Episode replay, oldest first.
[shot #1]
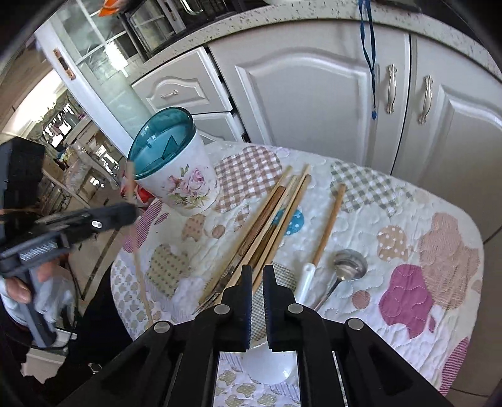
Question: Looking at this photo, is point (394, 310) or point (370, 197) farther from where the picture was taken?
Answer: point (370, 197)

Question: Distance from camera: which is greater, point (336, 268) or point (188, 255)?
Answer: point (188, 255)

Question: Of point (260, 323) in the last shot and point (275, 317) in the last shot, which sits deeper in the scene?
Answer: point (260, 323) in the last shot

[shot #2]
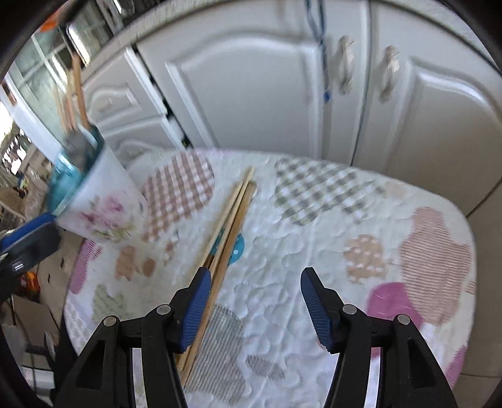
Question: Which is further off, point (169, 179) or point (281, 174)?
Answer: point (169, 179)

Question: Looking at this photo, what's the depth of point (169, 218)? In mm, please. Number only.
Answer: 228

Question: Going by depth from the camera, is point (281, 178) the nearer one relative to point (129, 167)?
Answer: Yes.

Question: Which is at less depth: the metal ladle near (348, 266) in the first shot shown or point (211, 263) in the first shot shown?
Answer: metal ladle near (348, 266) in the first shot shown

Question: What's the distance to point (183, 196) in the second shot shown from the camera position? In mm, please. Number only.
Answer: 238

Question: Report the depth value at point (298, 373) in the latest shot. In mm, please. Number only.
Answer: 126

